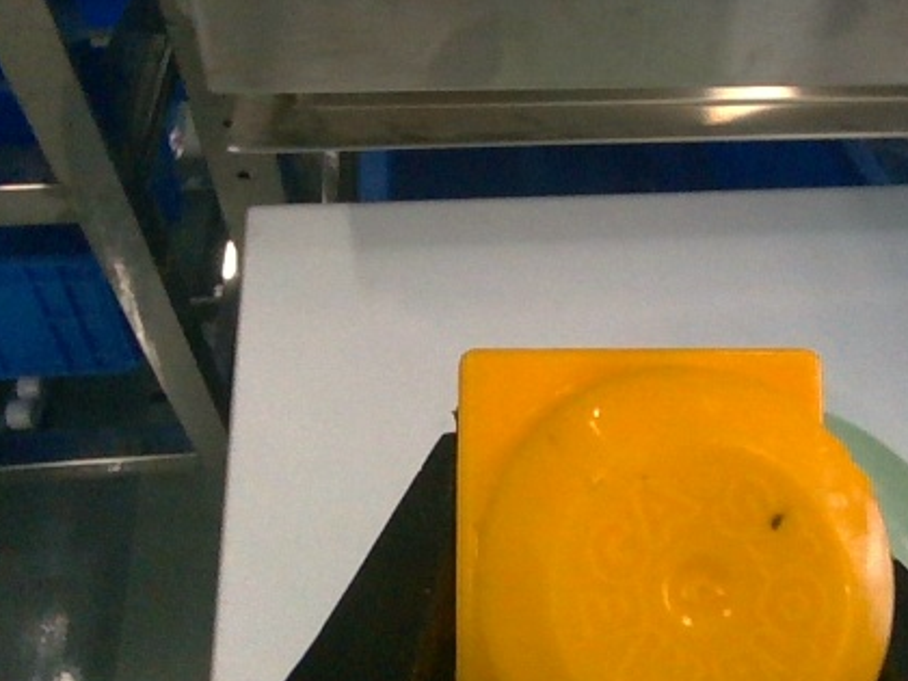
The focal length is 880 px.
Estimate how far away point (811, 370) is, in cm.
7.3
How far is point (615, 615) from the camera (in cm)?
6.3
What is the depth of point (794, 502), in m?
0.065
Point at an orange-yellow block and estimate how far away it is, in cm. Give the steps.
Pixel: (673, 580)
Edges: (459, 562), (889, 562)
Size in the image = 889 - 459 = 430 px
True size: about 3.2 cm
Depth = focal length * true size / size in the image = 880 * 3.2 / 430 = 6.5 cm
